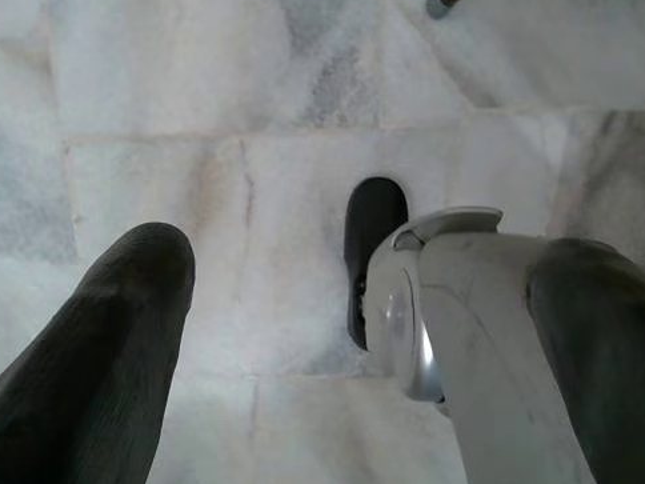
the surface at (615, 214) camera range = 63 cm
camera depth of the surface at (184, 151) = 61 cm
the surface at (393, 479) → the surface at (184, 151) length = 47 cm
